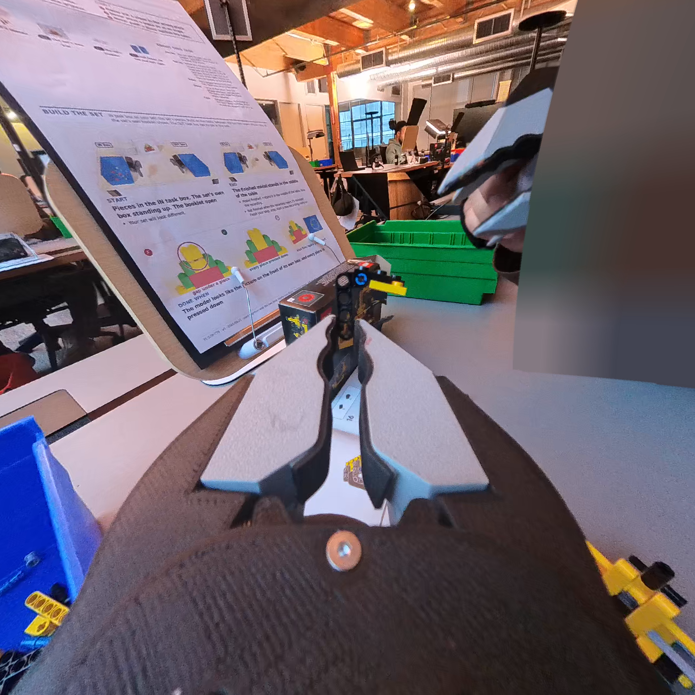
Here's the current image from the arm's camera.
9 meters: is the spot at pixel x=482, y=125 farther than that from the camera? no
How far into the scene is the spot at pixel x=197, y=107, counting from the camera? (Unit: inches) Seen from the camera, the spot at pixel x=197, y=107 lies at a depth of 13.7 inches.
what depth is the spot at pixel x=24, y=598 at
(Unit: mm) The camera is separated from the spot at pixel x=24, y=598 by 197 millimeters.
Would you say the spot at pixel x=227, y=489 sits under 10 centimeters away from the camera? yes
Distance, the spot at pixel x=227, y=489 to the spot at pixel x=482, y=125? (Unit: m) The distance of the spot at pixel x=227, y=489 from the spot at pixel x=482, y=125 is about 6.560 meters.
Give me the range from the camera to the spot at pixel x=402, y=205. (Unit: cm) Measured from the camera, the spot at pixel x=402, y=205 is 374.1 centimeters away.
